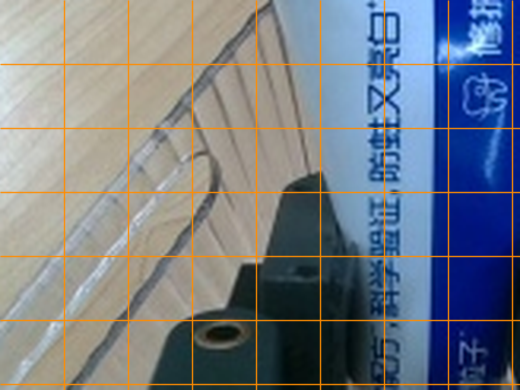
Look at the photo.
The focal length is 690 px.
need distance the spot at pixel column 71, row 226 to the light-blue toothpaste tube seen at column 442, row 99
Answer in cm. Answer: 18.1 centimetres.
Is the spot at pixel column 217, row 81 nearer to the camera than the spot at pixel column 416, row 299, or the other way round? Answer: The spot at pixel column 416, row 299.
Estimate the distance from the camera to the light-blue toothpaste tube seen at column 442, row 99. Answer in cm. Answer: 8.2 centimetres.
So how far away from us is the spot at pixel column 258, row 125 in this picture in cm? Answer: 25.2 centimetres.
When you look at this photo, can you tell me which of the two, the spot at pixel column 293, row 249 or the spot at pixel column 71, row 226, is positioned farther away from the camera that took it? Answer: The spot at pixel column 71, row 226.
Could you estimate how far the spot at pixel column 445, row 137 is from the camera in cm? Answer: 8.3 centimetres.
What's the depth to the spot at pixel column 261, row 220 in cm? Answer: 23.0 centimetres.
